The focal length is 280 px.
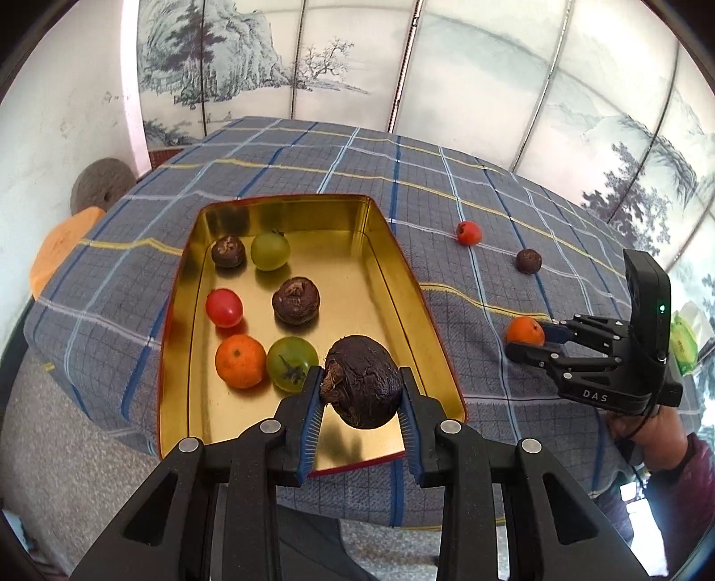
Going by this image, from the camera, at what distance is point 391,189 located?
1.247 feet

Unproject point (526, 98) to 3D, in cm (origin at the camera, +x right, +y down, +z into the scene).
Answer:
(58.6, -71.4, 62.5)

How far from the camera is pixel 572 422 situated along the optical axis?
18.4 cm

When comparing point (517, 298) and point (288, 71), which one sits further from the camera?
point (288, 71)

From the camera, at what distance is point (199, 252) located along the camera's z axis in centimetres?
22.2

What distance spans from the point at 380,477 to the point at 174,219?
0.35 metres

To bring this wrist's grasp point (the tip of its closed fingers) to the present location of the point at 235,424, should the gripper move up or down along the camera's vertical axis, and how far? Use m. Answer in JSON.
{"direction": "down", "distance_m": 0.049}

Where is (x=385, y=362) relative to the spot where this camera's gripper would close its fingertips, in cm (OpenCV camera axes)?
(1.1, -1.1, -2.5)

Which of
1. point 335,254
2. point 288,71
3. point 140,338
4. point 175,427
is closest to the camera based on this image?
point 175,427

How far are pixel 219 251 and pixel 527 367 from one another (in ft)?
1.02

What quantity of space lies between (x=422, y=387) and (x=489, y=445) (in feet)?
0.43

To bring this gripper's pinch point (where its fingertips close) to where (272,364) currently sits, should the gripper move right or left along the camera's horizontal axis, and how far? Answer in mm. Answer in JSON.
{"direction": "left", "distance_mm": 54}

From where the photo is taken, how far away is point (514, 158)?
819mm

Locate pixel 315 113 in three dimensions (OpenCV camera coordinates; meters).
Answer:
(-0.182, -0.794, 0.942)

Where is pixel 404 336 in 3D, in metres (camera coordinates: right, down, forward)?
(0.038, 0.028, 0.227)

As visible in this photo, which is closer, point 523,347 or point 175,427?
point 175,427

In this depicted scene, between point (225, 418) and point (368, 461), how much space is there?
0.348 ft

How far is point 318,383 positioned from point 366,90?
1.05 m

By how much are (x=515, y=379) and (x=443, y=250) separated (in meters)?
0.17

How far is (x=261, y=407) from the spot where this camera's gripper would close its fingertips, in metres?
0.09

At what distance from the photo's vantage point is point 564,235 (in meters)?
0.43

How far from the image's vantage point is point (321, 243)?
0.934ft

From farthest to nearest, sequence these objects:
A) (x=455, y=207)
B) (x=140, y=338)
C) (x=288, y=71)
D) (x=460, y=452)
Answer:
1. (x=288, y=71)
2. (x=455, y=207)
3. (x=140, y=338)
4. (x=460, y=452)

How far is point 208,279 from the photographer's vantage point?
0.23 meters

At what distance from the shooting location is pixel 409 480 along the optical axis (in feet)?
0.51

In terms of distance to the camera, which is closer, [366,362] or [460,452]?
[460,452]

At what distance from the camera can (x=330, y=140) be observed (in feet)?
1.62
